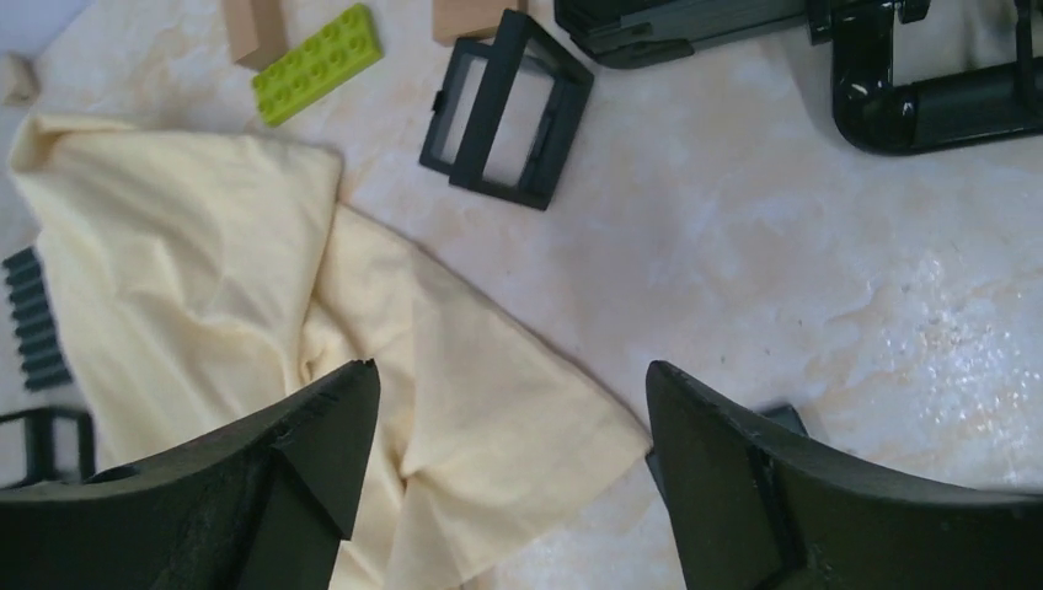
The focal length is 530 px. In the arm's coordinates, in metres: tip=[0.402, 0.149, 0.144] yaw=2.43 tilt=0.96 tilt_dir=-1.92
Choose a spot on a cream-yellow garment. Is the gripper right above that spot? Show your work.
Cream-yellow garment: at (229, 285)
Spot straight below the gripper: (626, 342)
Offset right in the picture: about -0.243 m
Offset up in the picture: about 0.028 m
Picture right, in the arm's axes = (cos(yaw), sin(yaw)) = (cos(2.43), sin(2.43)) = (-0.757, 0.653)
Picture up, in the arm's axes = (-sin(yaw), cos(yaw)) = (-0.653, -0.757)
Move = offset right * picture right + offset up * picture up = -0.243 * (-0.757, 0.653) + 0.028 * (-0.653, -0.757) = (0.166, -0.180) m
Target = tip + move = (0.402, 0.149) + (0.166, -0.180) = (0.568, -0.031) m
Length of the move = sqrt(0.166^2 + (-0.180)^2) = 0.245 m
Lined up (within 0.02 m)? 0.245 >= 0.02, so no
